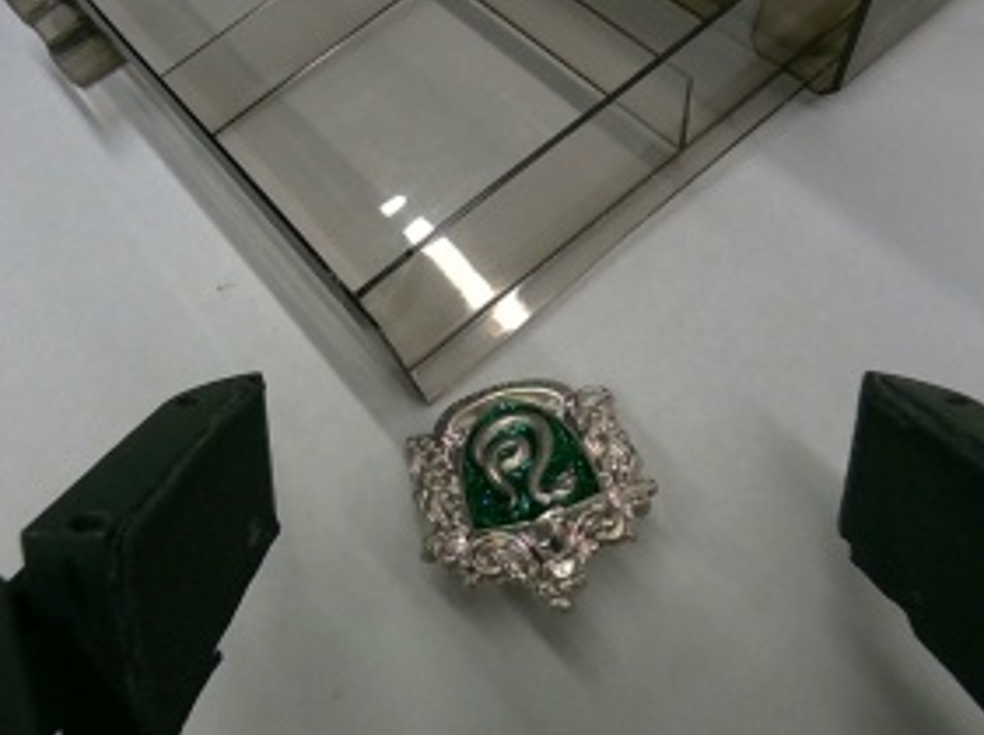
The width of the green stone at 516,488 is 2 cm.
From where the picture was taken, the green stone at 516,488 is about 11 cm away.
